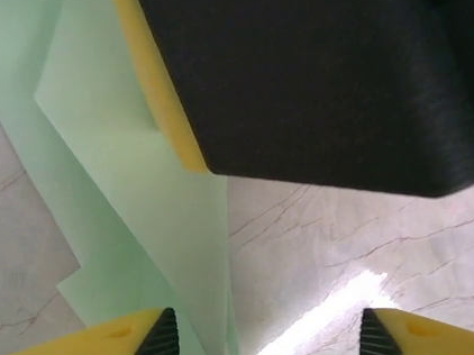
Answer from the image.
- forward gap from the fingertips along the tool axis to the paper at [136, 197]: 2.5 centimeters
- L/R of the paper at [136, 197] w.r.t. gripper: left
